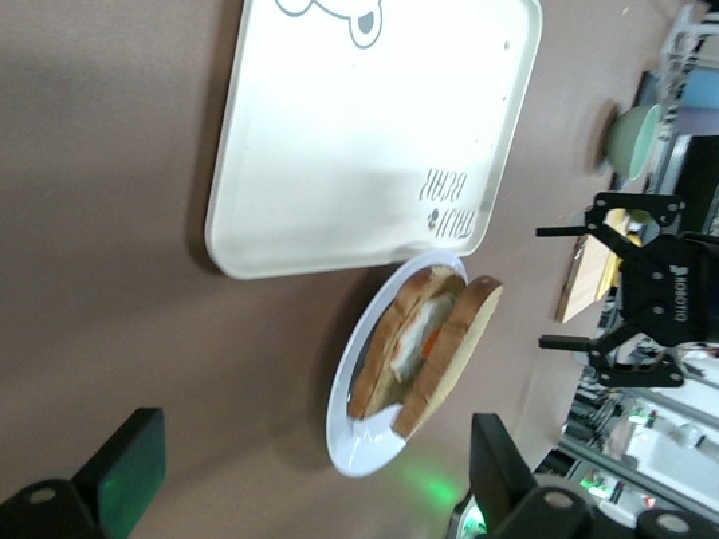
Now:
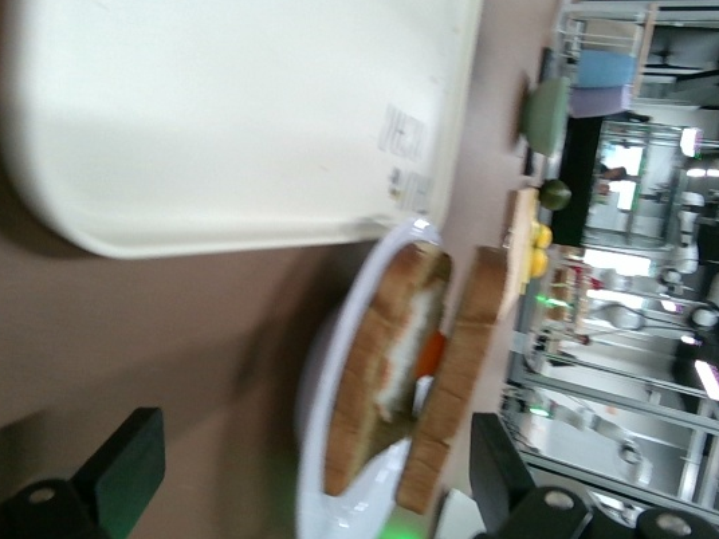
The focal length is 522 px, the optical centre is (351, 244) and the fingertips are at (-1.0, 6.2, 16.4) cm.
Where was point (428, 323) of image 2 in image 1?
[431, 322]
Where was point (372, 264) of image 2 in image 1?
[393, 280]
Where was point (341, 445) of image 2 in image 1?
[365, 390]
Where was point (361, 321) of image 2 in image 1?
[381, 315]
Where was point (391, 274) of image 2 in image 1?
[406, 288]
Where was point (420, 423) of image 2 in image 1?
[413, 385]
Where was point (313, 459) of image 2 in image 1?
[343, 394]
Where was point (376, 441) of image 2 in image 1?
[390, 392]
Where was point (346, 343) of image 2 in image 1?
[370, 328]
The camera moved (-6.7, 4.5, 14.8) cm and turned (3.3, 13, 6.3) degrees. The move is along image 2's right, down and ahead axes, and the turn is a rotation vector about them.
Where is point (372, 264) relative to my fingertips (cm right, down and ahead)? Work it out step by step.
Match in image 1: (393, 280)
Lens distortion: small
Corrected for the turn = (393, 280) rotated by (-3.3, -13, -6.3) degrees = (279, 312)
Disparity in x = 279 - 372 = -93 px
Pixels from centre = 279 - 351 = -72 px
Depth = (focal length * move right - pixels from centre * move ahead) / disparity = (522 * (-6.7) - (-72) * 14.8) / (-93) = (-3497.4 - (-1065.6)) / (-93) = -2431.8 / (-93) = 26.1 cm
Right of the camera = (x - centre x) * depth / focal length = (372 - 351) * 26.1 / 522 = 1.1 cm
Down from the camera = (y - centre y) * depth / focal length = (264 - 244) * 26.1 / 522 = 1.0 cm
From the fingertips = (right, down, depth) - fingertips = (1.1, 1.0, 26.1) - (-1.0, 6.2, 16.4) = (2.1, -5.2, 9.7) cm
Between the fingers? no
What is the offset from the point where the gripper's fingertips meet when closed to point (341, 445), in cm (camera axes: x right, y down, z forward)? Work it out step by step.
Match in image 1: (365, 390)
Lens distortion: small
Corrected for the turn = (365, 390) rotated by (-3.3, -13, -6.3) degrees = (263, 430)
Disparity in x = 263 - 341 = -78 px
Pixels from centre = 263 - 351 = -88 px
Depth = (focal length * move right - pixels from centre * move ahead) / disparity = (522 * (-6.7) - (-88) * 14.8) / (-78) = (-3497.4 - (-1302.4)) / (-78) = -2195 / (-78) = 28.1 cm
Right of the camera = (x - centre x) * depth / focal length = (341 - 351) * 28.1 / 522 = -0.5 cm
Down from the camera = (y - centre y) * depth / focal length = (445 - 244) * 28.1 / 522 = 10.8 cm
From the fingertips = (right, down, depth) - fingertips = (-0.5, 10.8, 28.1) - (-1.0, 6.2, 16.4) = (0.5, 4.6, 11.7) cm
Between the fingers? no
